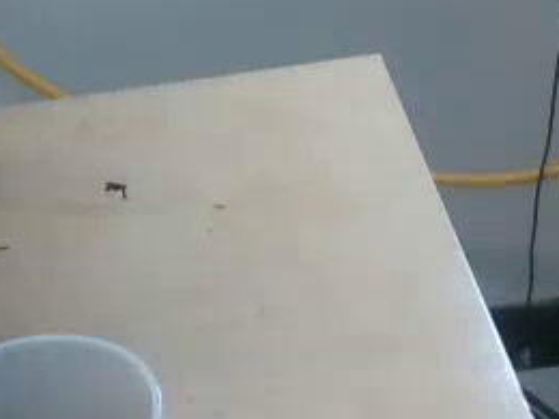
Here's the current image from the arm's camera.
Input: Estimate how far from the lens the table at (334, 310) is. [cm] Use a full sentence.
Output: The z-distance from the camera to the table at (334, 310) is 58.1 cm.
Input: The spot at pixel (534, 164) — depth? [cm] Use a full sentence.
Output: The spot at pixel (534, 164) sits 145.9 cm from the camera.
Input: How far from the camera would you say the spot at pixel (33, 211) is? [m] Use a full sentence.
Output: The spot at pixel (33, 211) sits 0.661 m from the camera.
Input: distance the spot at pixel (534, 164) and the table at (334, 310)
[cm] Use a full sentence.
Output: A straight line from the spot at pixel (534, 164) to the table at (334, 310) would be 91.7 cm long.
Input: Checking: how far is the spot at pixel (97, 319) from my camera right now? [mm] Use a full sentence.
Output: The spot at pixel (97, 319) sits 587 mm from the camera.
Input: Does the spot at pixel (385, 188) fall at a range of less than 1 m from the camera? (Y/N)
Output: Y.
